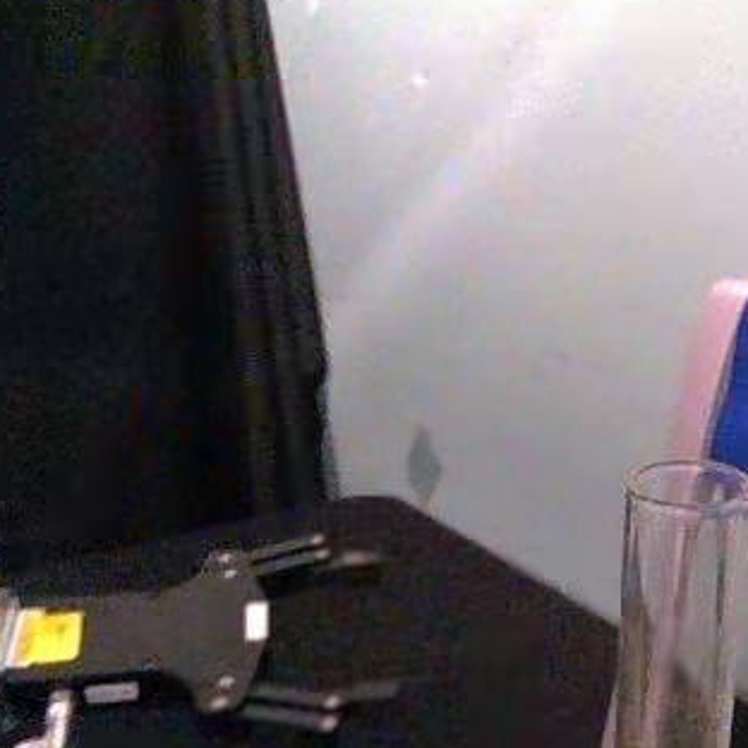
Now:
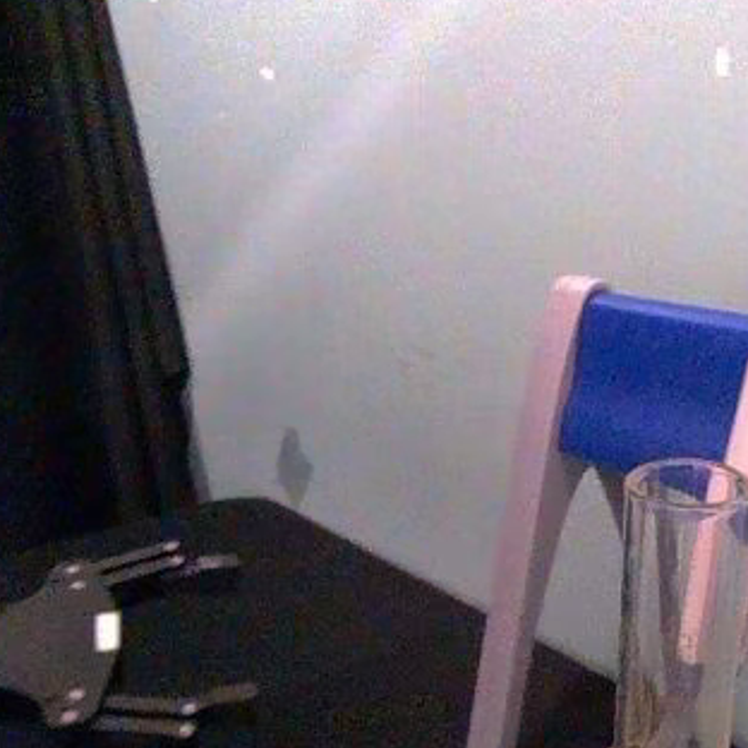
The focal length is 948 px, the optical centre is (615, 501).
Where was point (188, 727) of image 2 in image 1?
[330, 721]
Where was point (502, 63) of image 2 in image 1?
[657, 67]
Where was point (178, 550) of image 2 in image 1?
[323, 544]
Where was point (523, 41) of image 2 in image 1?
[681, 45]
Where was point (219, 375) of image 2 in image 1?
[355, 374]
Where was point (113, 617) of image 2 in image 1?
[262, 607]
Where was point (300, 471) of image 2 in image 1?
[430, 471]
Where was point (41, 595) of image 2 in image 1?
[196, 582]
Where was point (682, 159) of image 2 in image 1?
out of view
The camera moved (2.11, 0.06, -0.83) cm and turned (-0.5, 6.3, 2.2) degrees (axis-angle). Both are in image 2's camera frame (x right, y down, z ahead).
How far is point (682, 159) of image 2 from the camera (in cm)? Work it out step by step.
Match in image 1: out of view, so can't triangulate
Depth ≈ 47.2 cm
